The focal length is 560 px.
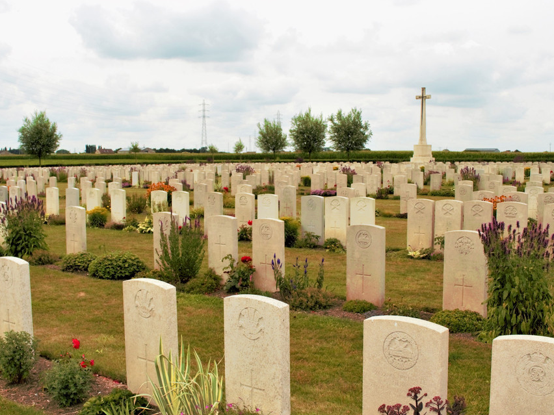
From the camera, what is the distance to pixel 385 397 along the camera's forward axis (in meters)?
4.13

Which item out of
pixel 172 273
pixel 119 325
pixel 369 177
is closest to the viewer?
pixel 119 325

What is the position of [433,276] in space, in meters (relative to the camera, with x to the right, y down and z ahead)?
(2.95, 1.30, 10.57)

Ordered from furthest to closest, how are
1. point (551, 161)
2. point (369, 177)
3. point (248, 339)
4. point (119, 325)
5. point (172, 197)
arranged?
point (551, 161) → point (369, 177) → point (172, 197) → point (119, 325) → point (248, 339)

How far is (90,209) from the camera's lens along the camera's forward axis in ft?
60.6

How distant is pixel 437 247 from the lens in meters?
12.2

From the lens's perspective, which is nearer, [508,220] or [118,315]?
[118,315]

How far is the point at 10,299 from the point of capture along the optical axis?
660 centimetres

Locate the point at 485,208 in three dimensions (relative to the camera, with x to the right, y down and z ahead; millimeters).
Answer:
(4276, 14, 11486)

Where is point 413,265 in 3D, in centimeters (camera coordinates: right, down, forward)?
(281, 120, 1148)

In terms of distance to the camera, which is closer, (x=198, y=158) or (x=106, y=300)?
(x=106, y=300)

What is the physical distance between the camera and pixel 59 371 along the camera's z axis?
222 inches

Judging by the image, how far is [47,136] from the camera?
4587cm

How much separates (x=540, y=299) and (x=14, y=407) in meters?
5.61

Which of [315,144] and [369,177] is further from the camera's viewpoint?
[315,144]

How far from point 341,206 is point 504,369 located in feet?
32.3

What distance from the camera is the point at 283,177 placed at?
2476 centimetres

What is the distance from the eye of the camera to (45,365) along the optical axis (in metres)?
6.67

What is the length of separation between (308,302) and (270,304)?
13.3ft

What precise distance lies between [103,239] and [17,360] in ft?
30.3

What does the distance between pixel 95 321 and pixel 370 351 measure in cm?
530

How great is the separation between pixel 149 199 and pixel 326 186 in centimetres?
922

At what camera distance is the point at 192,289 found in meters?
9.54
